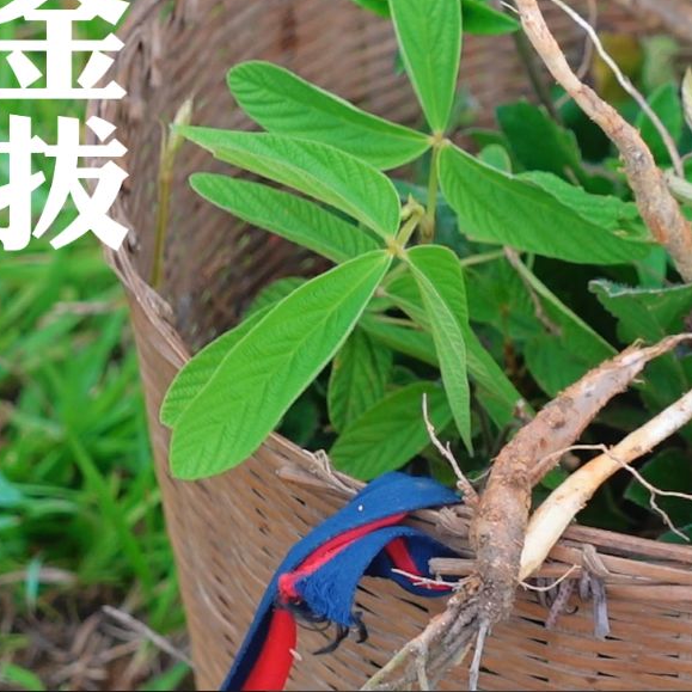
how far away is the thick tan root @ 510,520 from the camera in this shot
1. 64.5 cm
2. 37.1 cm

1

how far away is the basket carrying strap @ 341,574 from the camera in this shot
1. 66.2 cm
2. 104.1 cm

1

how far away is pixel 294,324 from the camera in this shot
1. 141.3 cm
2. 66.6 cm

2

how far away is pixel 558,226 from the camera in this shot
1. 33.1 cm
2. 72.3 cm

2

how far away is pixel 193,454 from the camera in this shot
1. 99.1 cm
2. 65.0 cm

2

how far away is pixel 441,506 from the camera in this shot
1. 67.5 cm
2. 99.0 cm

1

